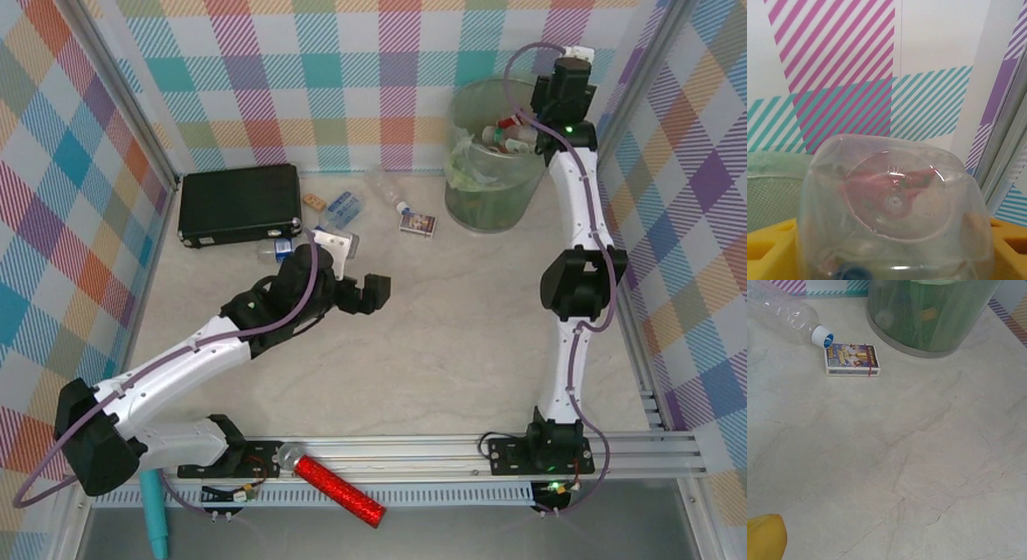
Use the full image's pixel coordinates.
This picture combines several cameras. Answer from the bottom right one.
Q1. What does the small printed box at (x=852, y=360) measure lengthwise?
A1. About 8.7 cm

Q2. Estimate how far from the lens the small printed box at (x=852, y=360) is.
A2. About 41.6 cm

